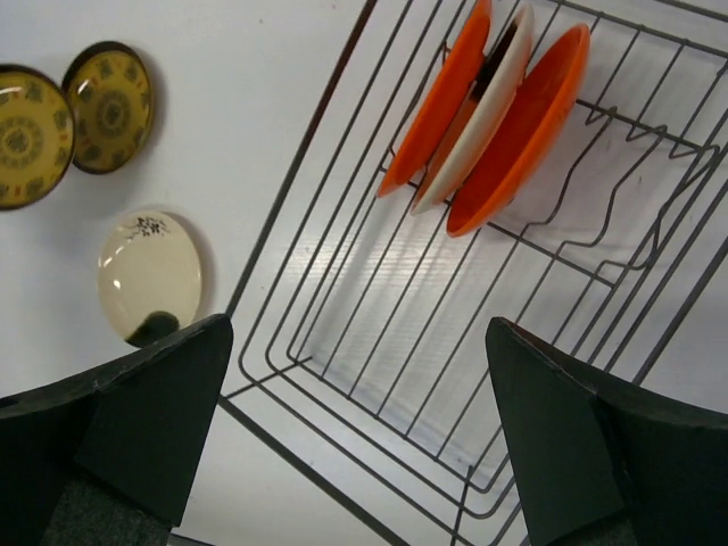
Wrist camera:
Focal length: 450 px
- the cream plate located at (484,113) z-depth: 240 millimeters.
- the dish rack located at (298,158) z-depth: 427 millimeters.
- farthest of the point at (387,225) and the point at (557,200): The point at (387,225).
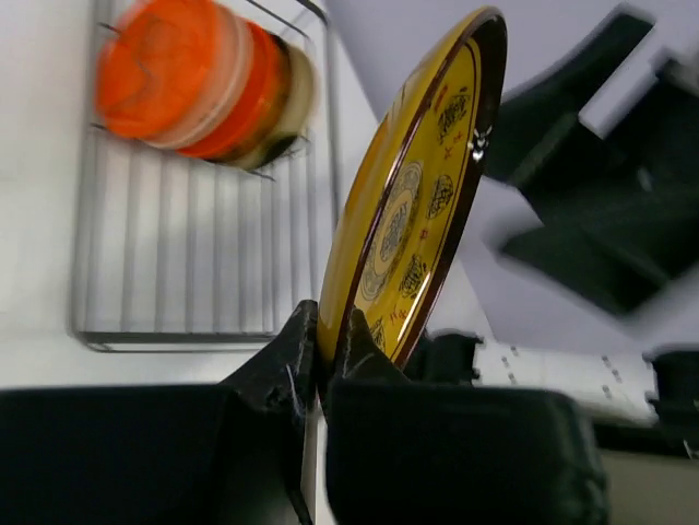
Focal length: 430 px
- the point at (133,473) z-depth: 29 millimeters.
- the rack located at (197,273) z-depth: 448 millimeters.
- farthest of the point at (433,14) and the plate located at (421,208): The point at (433,14).
